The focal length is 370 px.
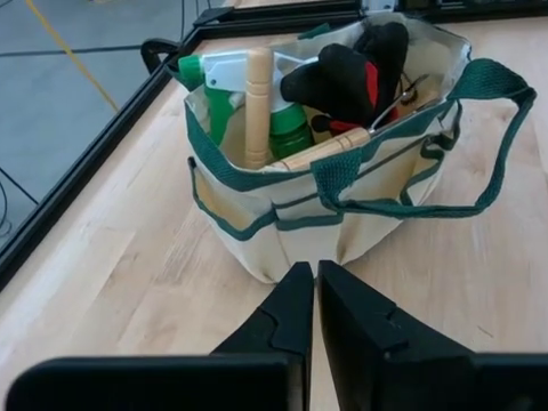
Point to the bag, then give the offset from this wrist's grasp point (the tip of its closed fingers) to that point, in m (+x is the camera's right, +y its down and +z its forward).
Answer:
(284, 217), offset (-0.004, -0.013, 0.121)

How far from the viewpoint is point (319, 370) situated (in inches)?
10.13

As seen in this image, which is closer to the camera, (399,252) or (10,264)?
(399,252)

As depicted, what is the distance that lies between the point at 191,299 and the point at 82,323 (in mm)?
101

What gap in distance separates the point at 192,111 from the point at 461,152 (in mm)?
270

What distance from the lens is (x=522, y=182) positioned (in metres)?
0.326

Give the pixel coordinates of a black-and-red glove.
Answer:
[347,69]

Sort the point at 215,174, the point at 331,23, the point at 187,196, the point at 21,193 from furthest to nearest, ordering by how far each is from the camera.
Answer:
1. the point at 21,193
2. the point at 331,23
3. the point at 187,196
4. the point at 215,174

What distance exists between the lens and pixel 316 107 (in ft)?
0.839

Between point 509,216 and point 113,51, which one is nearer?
point 509,216

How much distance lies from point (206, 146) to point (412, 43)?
164 millimetres

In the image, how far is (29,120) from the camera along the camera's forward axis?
2430 millimetres

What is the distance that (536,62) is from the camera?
436mm

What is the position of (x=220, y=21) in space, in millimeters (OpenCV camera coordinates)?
(-97, -339, 680)

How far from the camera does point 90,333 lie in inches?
12.43

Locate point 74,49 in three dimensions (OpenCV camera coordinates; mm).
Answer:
(-1689, -1322, 3128)

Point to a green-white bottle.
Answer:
(212, 97)

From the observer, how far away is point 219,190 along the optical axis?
23.0cm

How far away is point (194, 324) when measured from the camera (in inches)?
11.85

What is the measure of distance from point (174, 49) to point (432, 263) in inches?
20.65
